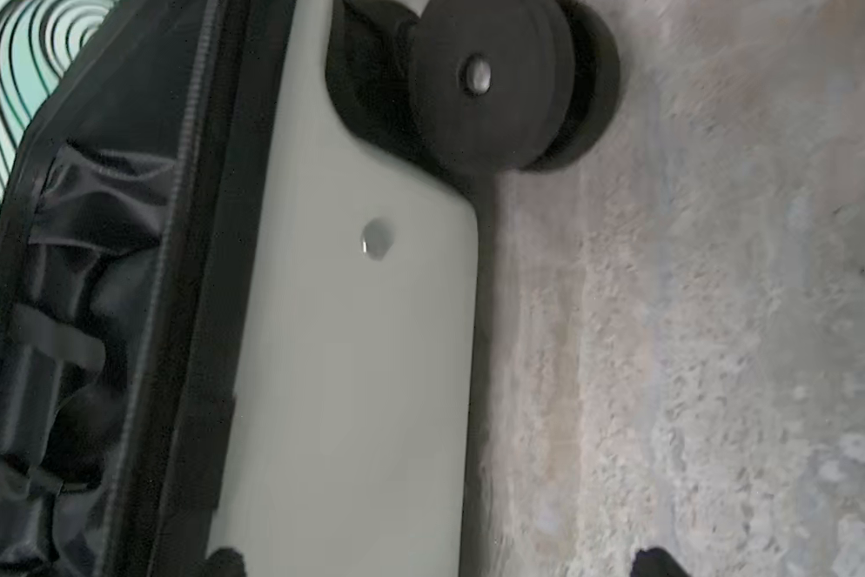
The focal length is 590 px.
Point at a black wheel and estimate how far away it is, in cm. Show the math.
Pixel: (492, 76)
Edge pixels: (411, 72), (575, 72)
Span in pixels = 575 − 411 = 164 px
Physical span ≈ 5.5 cm
Distance = focal length × physical span / span in pixels = 590 × 5.5 / 164 = 19.8 cm
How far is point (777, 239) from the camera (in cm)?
15.4
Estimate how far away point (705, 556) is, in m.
0.150
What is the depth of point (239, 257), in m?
0.143
